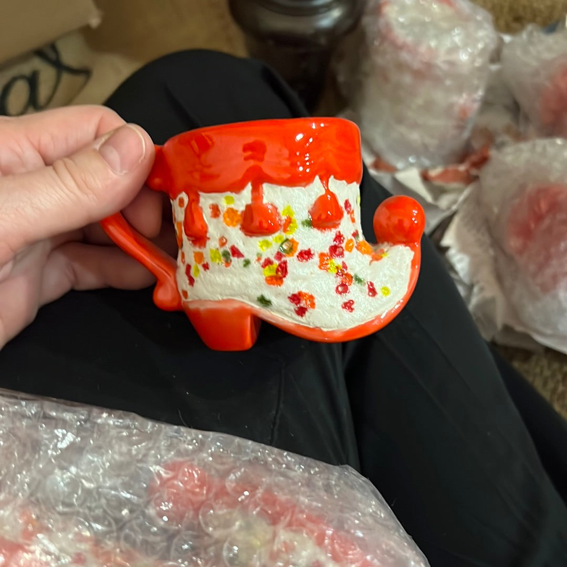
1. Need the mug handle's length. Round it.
0.06m
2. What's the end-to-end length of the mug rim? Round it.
0.06m
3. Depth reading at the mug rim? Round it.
0.29m
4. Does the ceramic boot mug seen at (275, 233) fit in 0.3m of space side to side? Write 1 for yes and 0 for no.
1
